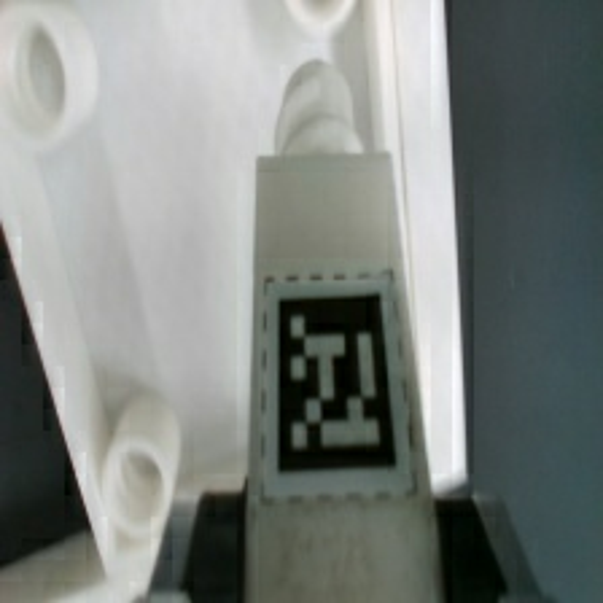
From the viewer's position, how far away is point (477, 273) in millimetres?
233

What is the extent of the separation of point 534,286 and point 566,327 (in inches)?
1.08

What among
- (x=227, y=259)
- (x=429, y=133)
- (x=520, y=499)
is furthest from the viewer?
(x=520, y=499)

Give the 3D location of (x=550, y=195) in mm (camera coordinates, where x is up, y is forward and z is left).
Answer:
(30, 227, -130)

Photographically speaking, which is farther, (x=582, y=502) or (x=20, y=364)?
(x=582, y=502)

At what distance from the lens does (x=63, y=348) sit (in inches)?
8.00

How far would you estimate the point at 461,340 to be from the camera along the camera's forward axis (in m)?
0.241

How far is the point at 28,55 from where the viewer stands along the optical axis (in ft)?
0.594

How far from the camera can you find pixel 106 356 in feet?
0.719

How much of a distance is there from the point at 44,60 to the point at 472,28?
194mm

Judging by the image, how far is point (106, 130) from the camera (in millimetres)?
196

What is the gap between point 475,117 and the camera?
0.214 m

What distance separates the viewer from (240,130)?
202 millimetres

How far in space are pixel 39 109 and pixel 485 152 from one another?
210mm

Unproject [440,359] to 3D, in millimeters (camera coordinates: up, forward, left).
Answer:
(-17, 209, -66)

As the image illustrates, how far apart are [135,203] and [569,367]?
0.809 ft

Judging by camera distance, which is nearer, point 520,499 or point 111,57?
point 111,57

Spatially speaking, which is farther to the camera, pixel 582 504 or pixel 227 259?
pixel 582 504

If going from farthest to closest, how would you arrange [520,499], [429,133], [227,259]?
[520,499], [227,259], [429,133]

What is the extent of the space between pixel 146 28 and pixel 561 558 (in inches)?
12.14

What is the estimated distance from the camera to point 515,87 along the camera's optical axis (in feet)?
0.698

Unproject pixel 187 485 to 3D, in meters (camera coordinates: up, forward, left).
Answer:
(-0.058, 0.232, 0.065)

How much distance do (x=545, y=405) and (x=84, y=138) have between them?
0.866 feet
